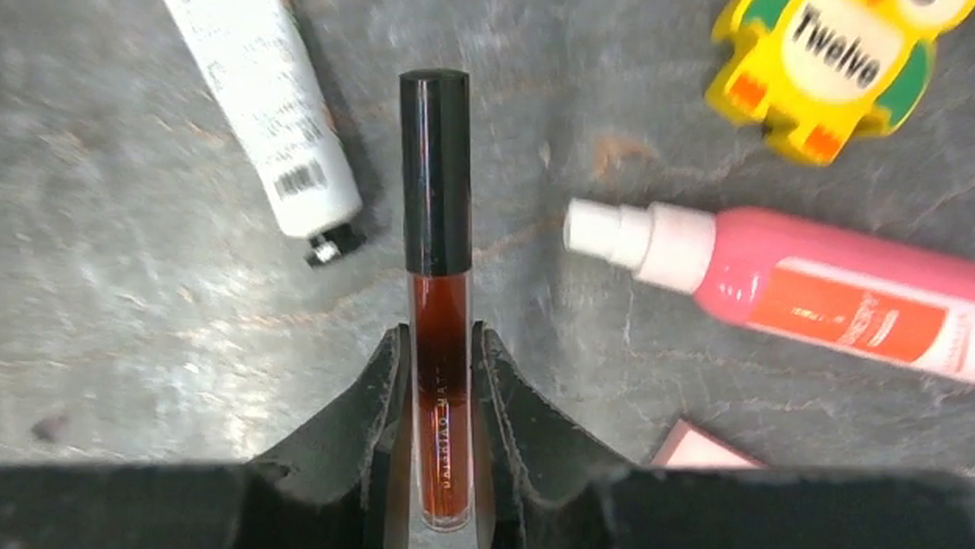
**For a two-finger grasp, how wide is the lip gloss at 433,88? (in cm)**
The lip gloss at 433,88: about 1.1 centimetres.

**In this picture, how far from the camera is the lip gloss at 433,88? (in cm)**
Approximately 11.9 centimetres.

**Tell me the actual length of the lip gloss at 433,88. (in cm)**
It comes to about 9.3 centimetres.

